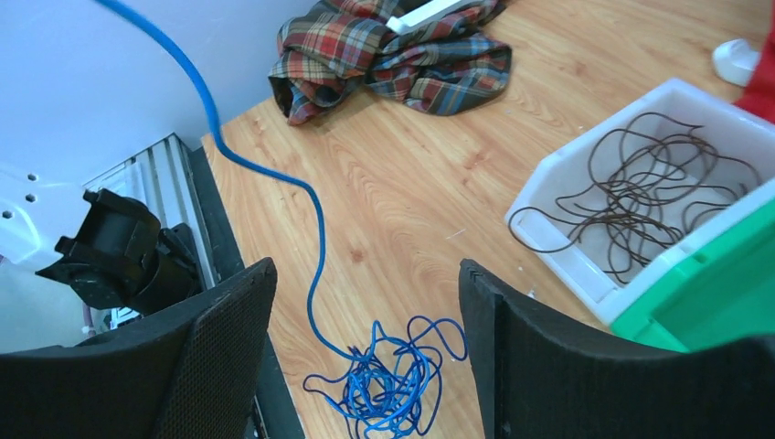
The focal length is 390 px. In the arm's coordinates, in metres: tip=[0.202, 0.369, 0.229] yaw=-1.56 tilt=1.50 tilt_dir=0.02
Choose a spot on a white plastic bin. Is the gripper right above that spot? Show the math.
White plastic bin: pixel (741, 134)
Going straight down, the gripper lands at: (442, 393)
Error right in the image ≈ 0.255 m
Error up in the image ≈ 0.155 m
Image right, in the arm's axes = (cos(yaw), sin(yaw)) = (cos(-1.56), sin(-1.56)) = (0.011, -1.000)
Image up, in the arm's axes = (-sin(yaw), cos(yaw)) = (1.000, 0.011)
Move = error right × image right + error up × image up = 0.255 × (0.011, -1.000) + 0.155 × (1.000, 0.011) = (0.158, -0.253) m
Target = tip + move = (0.202, 0.369) + (0.158, -0.253) = (0.360, 0.116) m
Distance to move = √(0.158² + (-0.253)²) = 0.298 m
Lined up (within 0.02 m)? 0.298 ≥ 0.02, so no
